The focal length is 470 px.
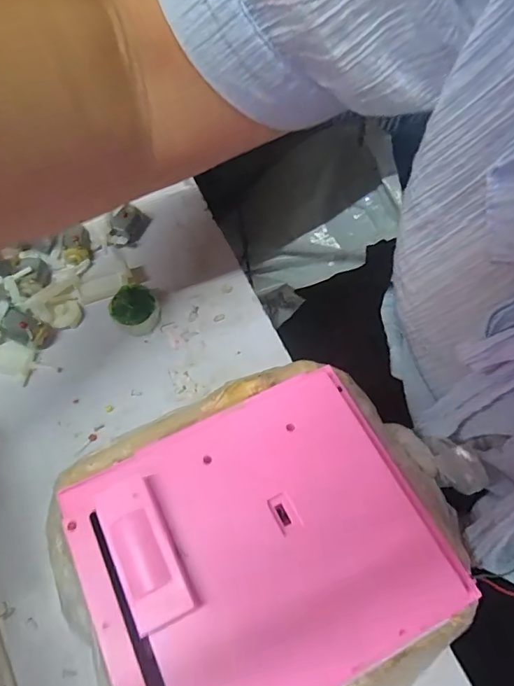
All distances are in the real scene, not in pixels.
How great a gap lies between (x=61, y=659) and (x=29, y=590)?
38 millimetres

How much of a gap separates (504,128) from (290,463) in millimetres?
165

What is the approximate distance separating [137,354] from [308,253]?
2.077 feet

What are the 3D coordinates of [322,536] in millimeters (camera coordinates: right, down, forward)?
(29, 88, 215)

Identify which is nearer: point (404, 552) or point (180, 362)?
point (404, 552)

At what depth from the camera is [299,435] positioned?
0.236 metres

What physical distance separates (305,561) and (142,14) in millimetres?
239

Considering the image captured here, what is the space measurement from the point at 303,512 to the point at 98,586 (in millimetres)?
97

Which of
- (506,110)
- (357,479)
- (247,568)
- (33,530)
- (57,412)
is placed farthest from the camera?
(57,412)

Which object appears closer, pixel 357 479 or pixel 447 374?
pixel 357 479

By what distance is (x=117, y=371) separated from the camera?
0.308 m

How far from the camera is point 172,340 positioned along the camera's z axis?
321mm

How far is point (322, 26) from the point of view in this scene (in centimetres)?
16.6

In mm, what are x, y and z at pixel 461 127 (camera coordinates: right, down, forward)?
(79, -83, 191)

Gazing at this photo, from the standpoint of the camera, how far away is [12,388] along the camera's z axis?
29.3 cm

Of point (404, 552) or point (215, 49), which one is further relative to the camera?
point (404, 552)

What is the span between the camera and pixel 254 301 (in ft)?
1.108

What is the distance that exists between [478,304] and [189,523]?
172 millimetres

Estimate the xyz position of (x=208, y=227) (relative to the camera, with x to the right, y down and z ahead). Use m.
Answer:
(-0.039, -0.089, 0.366)

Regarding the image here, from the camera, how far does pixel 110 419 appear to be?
11.47 inches

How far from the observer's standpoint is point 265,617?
196mm

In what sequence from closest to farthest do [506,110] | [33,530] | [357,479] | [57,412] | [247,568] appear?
[506,110], [247,568], [357,479], [33,530], [57,412]

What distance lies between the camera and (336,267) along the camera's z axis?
0.917m
